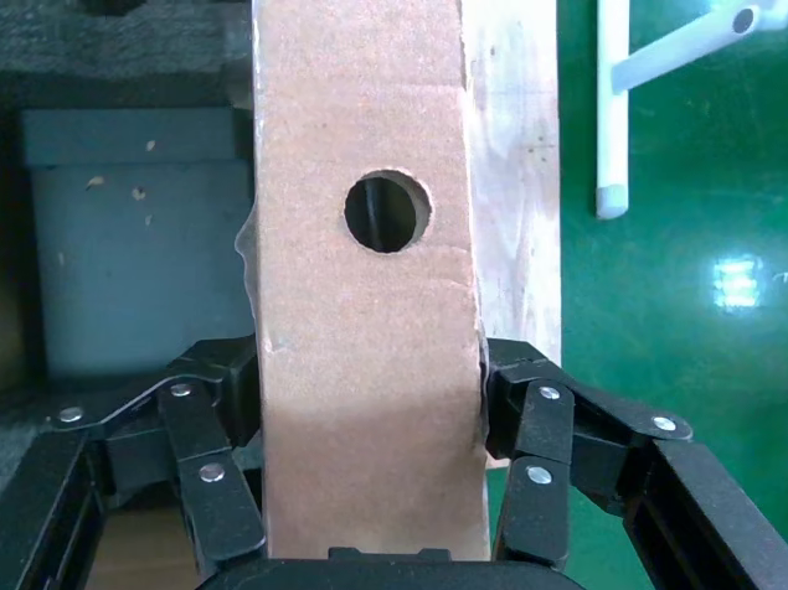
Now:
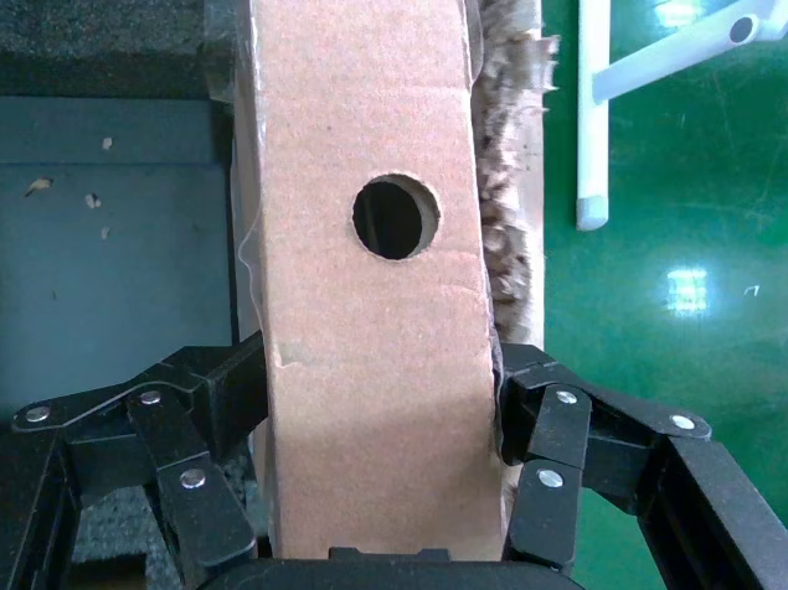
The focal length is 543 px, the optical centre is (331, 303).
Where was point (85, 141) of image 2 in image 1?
[132, 144]
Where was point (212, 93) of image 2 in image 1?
[234, 102]
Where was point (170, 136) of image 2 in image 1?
[203, 139]
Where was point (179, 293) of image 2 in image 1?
[211, 272]
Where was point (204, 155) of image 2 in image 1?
[231, 154]
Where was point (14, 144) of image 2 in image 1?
[77, 148]
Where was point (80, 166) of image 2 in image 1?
[129, 165]
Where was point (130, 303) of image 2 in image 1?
[171, 280]
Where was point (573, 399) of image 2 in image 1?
on the gripper
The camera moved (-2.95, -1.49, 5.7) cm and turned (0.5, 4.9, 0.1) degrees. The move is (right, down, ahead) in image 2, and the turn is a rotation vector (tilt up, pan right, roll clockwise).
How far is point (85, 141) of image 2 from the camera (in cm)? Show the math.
In image 1: (132, 144)
Lens distortion: small
With the camera's turn undone = (132, 144) rotated by (-0.5, -4.9, -0.1) degrees = (78, 144)
Shift in x = 78 - 85 = -7 px, too small to triangulate
Depth by eye: about 34.8 cm
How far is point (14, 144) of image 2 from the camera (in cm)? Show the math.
In image 1: (77, 148)
Lens distortion: small
With the camera's turn undone = (77, 148) rotated by (-0.5, -4.9, -0.1) degrees = (18, 147)
Shift in x = 18 - 14 = 4 px, too small to triangulate
Depth by eye: about 33.9 cm
